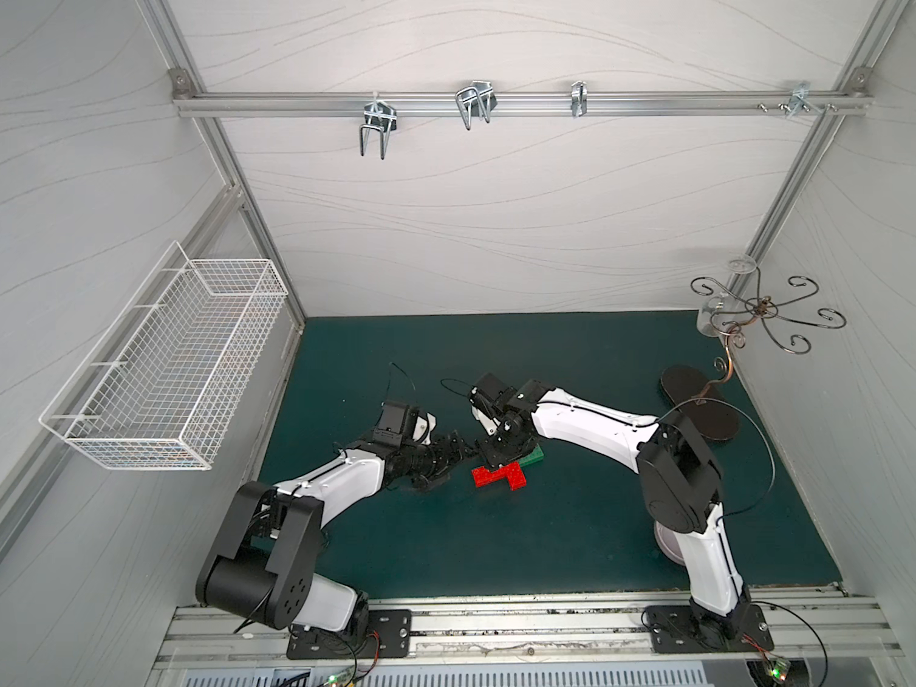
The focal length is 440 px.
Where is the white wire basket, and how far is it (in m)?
(166, 380), 0.703 m
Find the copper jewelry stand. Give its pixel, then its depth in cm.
(706, 404), 104.0 cm
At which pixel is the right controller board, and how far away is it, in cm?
(786, 680), 73.5 cm
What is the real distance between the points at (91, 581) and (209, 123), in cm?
78.3
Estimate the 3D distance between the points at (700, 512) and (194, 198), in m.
0.996
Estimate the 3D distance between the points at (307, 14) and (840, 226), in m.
1.054
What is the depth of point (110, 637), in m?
0.645
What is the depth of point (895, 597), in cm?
75.4
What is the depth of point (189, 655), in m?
0.733
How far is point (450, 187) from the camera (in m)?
0.963
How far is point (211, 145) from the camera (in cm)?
86.6
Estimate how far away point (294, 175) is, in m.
0.939
